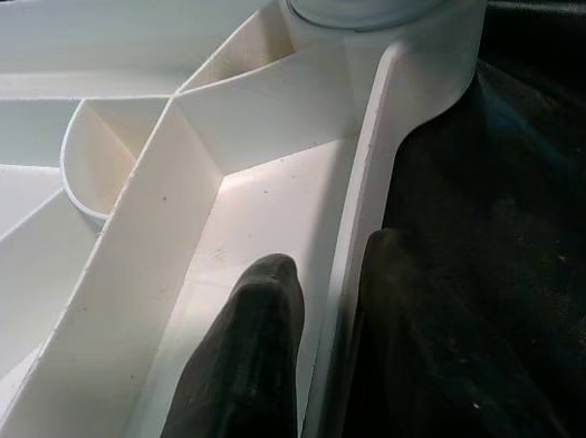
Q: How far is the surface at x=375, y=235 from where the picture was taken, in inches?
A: About 4in
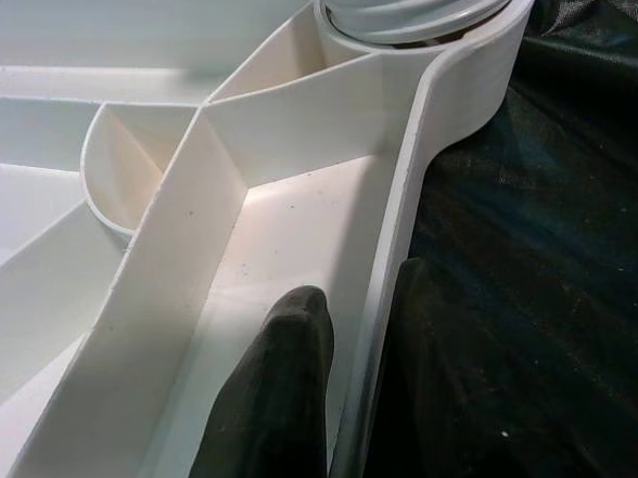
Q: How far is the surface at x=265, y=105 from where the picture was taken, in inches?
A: About 5in
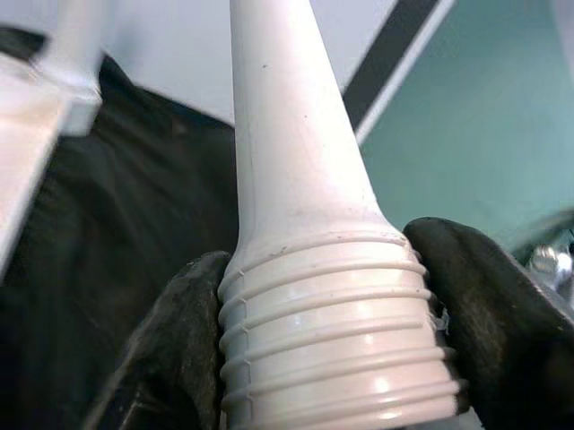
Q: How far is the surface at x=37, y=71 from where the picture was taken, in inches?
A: About 10in
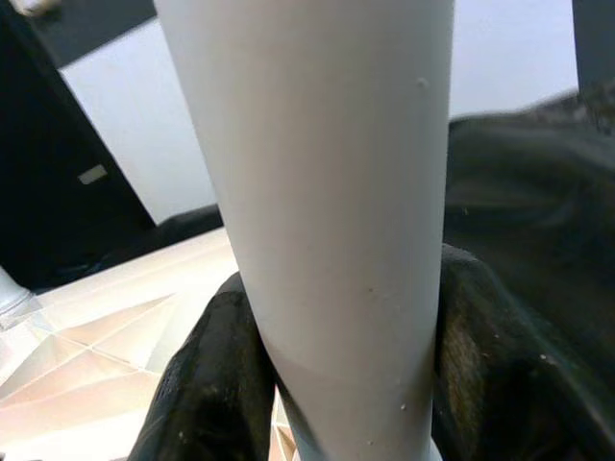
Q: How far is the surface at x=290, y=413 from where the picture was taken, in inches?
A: About 3in
